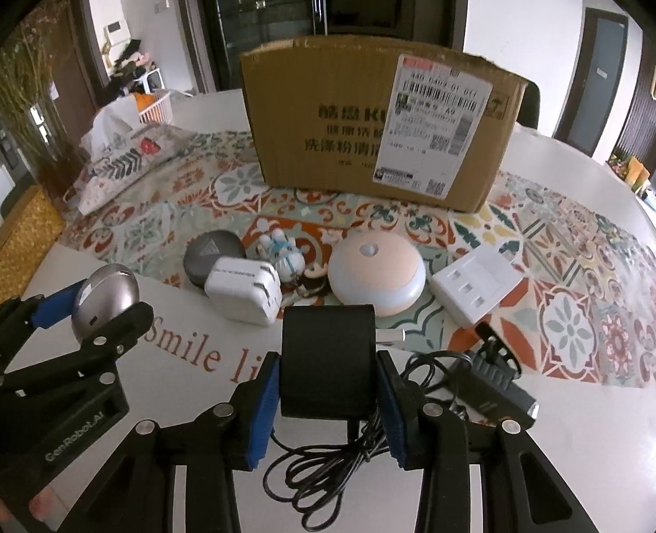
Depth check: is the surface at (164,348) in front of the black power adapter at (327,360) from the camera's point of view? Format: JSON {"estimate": false}
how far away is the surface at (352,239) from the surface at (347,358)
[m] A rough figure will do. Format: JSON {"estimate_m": 0.11}
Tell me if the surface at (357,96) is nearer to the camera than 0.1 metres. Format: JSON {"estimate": false}
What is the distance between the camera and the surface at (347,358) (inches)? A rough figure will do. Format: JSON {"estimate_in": 4}
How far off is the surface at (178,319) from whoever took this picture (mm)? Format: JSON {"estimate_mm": 199}
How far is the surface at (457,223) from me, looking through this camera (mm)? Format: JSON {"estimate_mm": 251}
